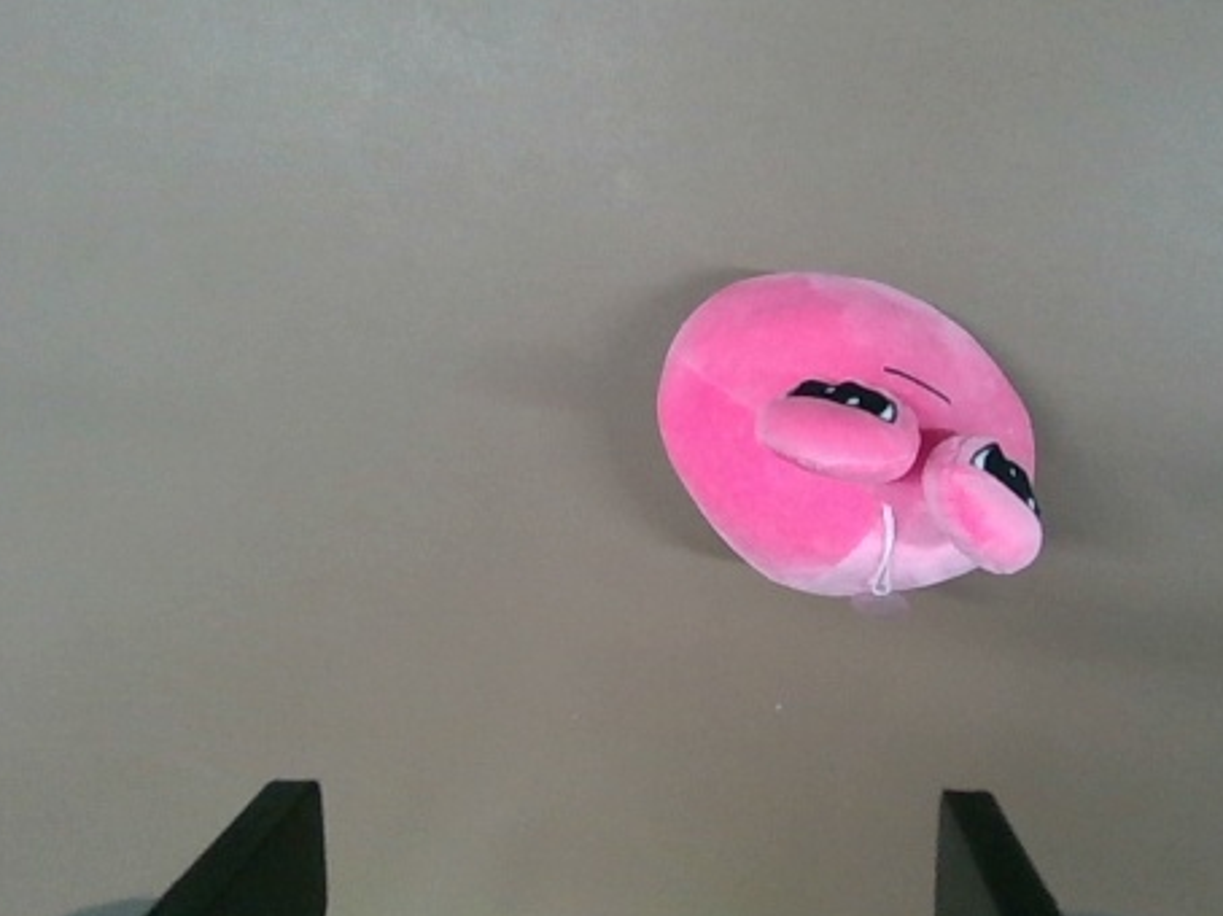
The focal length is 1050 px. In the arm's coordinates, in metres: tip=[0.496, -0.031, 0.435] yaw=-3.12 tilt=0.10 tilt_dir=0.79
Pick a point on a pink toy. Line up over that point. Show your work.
Pink toy: at (847, 435)
Where the gripper would land: (724, 483)
Offset right in the image ≈ 0.051 m
Offset up in the image ≈ 0.033 m
Image right, in the arm's axes = (cos(yaw), sin(yaw)) = (cos(-3.12), sin(-3.12)) = (-1.000, -0.022)
Image up, in the arm's axes = (-sin(yaw), cos(yaw)) = (0.022, -1.000)
Move = offset right · image right + offset up · image up = 0.051 · (-1.000, -0.022) + 0.033 · (0.022, -1.000) = (-0.050, -0.034) m
New position = tip + move = (0.496, -0.031) + (-0.050, -0.034) = (0.446, -0.065) m
Length of the move = √((-0.050)² + (-0.034)²) = 0.060 m
Lined up to begin with (within 0.02 m)? 0.060 ≥ 0.02, so no
